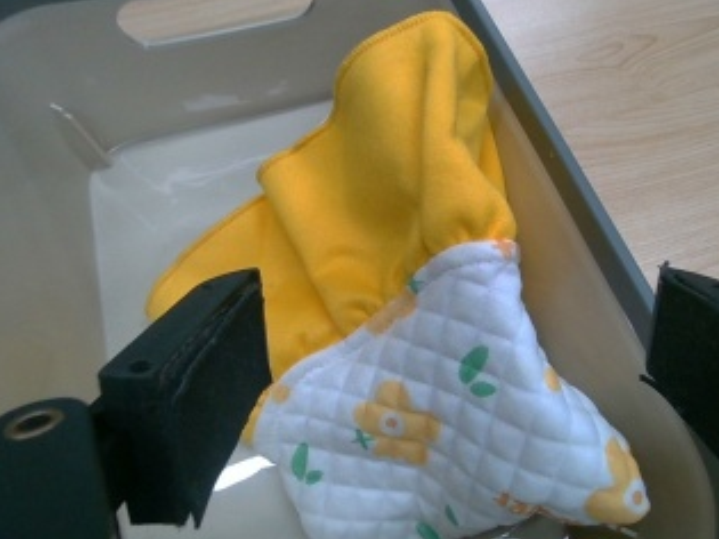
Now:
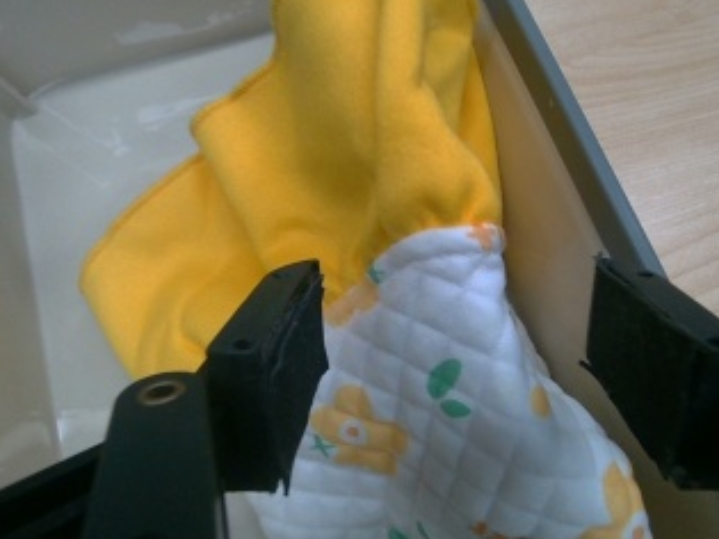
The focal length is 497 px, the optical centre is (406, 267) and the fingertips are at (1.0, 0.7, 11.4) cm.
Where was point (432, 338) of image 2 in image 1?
[464, 331]
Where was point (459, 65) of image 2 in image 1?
[479, 125]
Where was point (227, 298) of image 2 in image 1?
[276, 315]
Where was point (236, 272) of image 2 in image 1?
[288, 293]
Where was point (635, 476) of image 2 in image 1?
[632, 452]
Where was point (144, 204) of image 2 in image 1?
[211, 237]
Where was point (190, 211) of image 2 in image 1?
[249, 242]
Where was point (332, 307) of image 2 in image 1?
[373, 317]
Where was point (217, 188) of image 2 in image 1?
[275, 223]
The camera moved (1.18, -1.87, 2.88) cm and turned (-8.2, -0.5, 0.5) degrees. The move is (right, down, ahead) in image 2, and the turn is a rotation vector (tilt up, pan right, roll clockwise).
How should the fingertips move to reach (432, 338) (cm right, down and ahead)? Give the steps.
Same point in image 1: (464, 331)
Lens distortion: small
With the camera's turn undone = (464, 331) rotated by (8.2, 0.5, -0.5) degrees = (468, 259)
Disparity in y = 259 - 338 = -79 px
Pixels from centre = 259 - 267 = -8 px
Depth = (focal length · move down - pixels from centre · move ahead) / disparity = (497 · (-1.87) - (-8) · 2.88) / (-79) = (-929.39 - (-23.04)) / (-79) = -906.35 / (-79) = 11.5 cm
Right of the camera = (x - centre x) · depth / focal length = (432 - 406) · 11.5 / 497 = 0.6 cm
Down from the camera = (y - centre y) · depth / focal length = (338 - 267) · 11.5 / 497 = 1.6 cm
Offset = (right, down, depth) - fingertips = (0.6, 1.6, 11.5) - (1.0, 0.7, 11.4) = (-0.4, 0.9, 0.1) cm
Would the fingertips close on that exact spot? yes
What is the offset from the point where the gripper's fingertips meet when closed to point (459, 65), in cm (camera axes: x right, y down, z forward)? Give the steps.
Same point in image 1: (479, 125)
Lens distortion: small
With the camera's turn undone = (479, 125) rotated by (8.2, 0.5, -0.5) degrees = (486, 43)
Disparity in x = 486 - 459 = 27 px
Pixels from centre = 486 - 406 = 80 px
Depth = (focal length · move right - pixels from centre · move ahead) / disparity = (497 · 1.18 - 80 · 2.88) / 27 = (586.46 - 230.4) / 27 = 356.06 / 27 = 13.2 cm
Right of the camera = (x - centre x) · depth / focal length = (459 - 406) · 13.2 / 497 = 1.4 cm
Down from the camera = (y - centre y) · depth / focal length = (65 - 267) · 13.2 / 497 = -5.4 cm
Offset = (right, down, depth) - fingertips = (1.4, -5.4, 13.2) - (1.0, 0.7, 11.4) = (0.4, -6.1, 1.8) cm
Would the fingertips close on that exact spot? no
